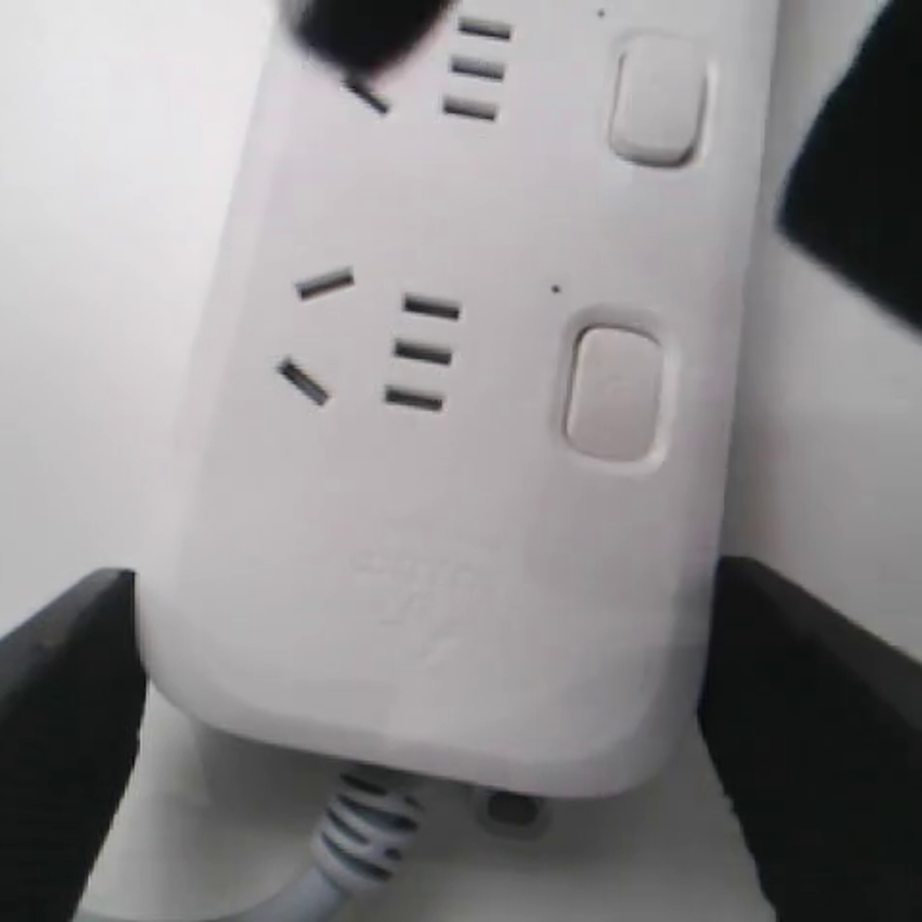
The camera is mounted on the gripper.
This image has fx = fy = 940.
### How much space is there between your fingertips and the power strip at (436, 548)?
roughly 2.2 centimeters

### Depth to the switch at (661, 77), please.
roughly 12.4 centimeters

### What's the horizontal offset of the switch at (661, 77) from the tool tip in this view?
right 3.1 centimeters

